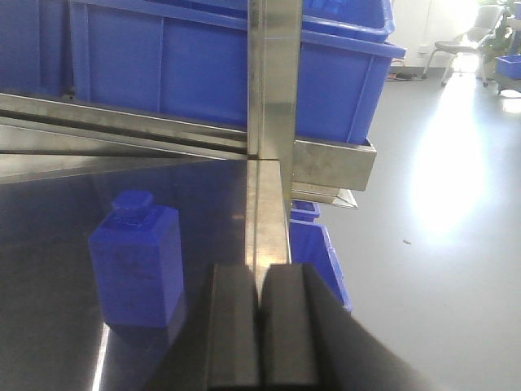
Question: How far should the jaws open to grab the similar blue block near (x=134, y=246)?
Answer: Looks like 5.8 centimeters.

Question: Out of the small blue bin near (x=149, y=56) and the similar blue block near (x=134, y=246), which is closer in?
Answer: The similar blue block sits closer.

